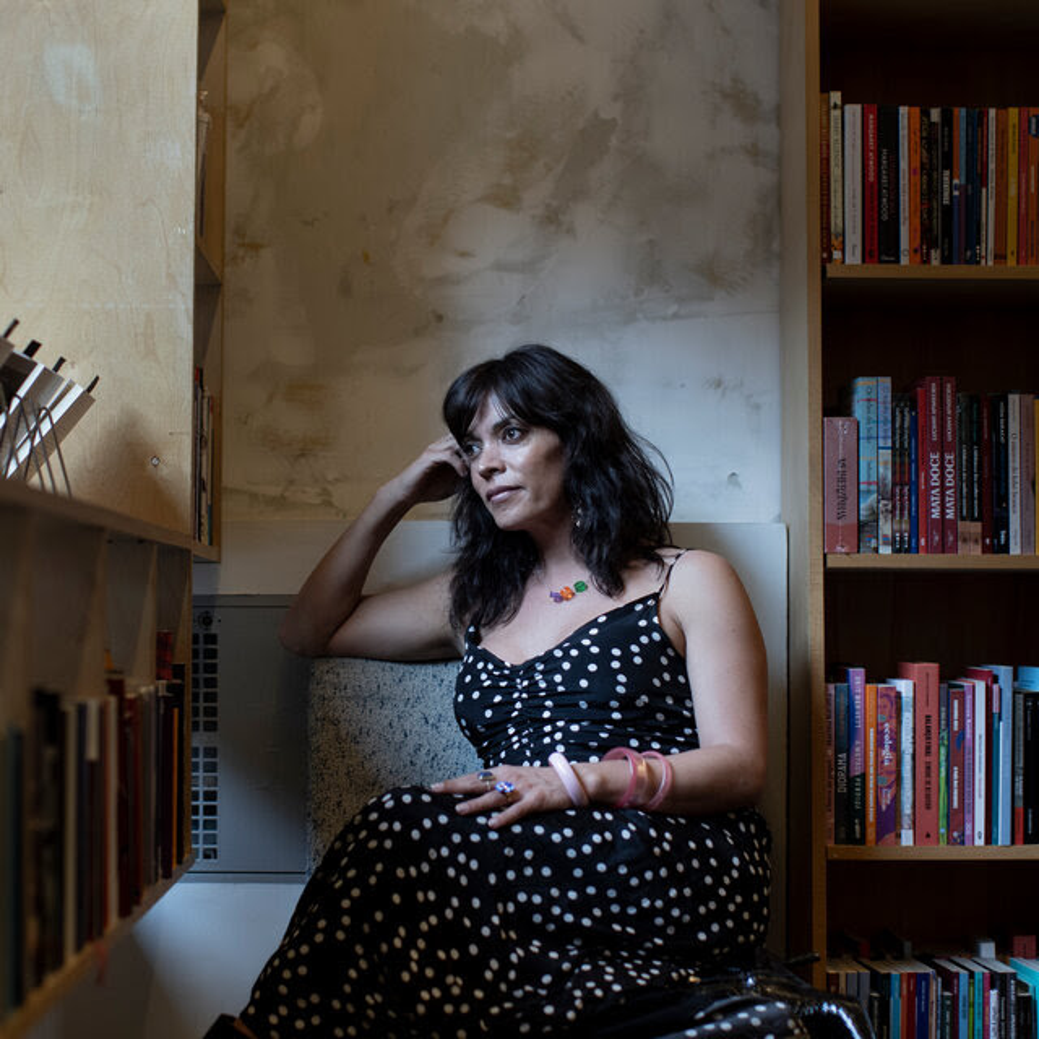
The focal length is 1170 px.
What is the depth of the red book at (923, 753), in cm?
184.5
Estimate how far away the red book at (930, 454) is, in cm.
188.5
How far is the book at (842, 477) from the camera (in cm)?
187.6
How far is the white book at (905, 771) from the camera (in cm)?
184.6
